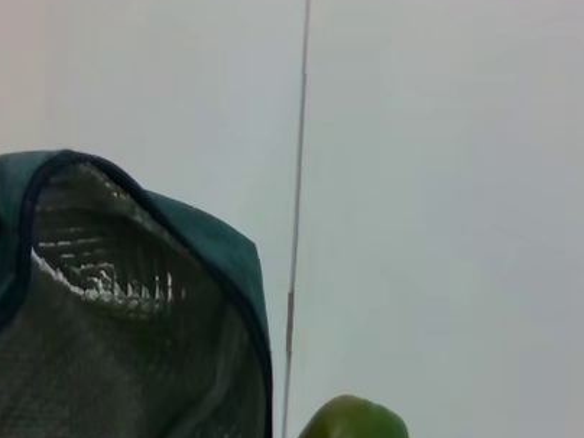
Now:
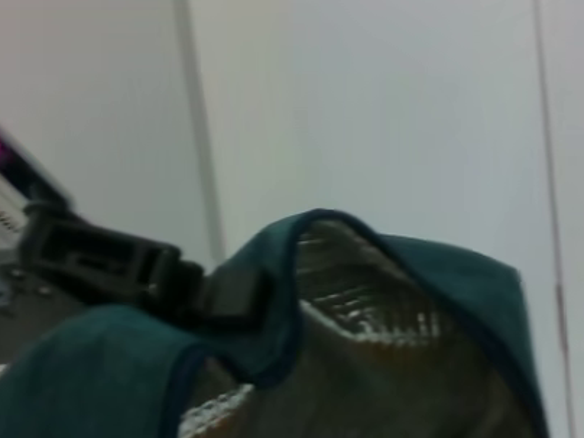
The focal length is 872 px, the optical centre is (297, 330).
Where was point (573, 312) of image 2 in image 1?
[304, 322]
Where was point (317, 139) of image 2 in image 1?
[62, 105]
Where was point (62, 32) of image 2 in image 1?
out of view
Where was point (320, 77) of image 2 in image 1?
[73, 37]
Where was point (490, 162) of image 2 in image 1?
[241, 155]
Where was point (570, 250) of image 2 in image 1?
[309, 257]
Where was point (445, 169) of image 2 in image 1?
[195, 157]
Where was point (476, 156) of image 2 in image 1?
[227, 147]
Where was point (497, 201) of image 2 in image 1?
[244, 197]
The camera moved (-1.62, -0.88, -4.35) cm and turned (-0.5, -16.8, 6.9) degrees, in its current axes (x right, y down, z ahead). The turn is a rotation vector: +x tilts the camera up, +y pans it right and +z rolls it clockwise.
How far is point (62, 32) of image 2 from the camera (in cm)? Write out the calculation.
In image 1: out of view, so can't triangulate
Depth by eye ≈ 128.3 cm
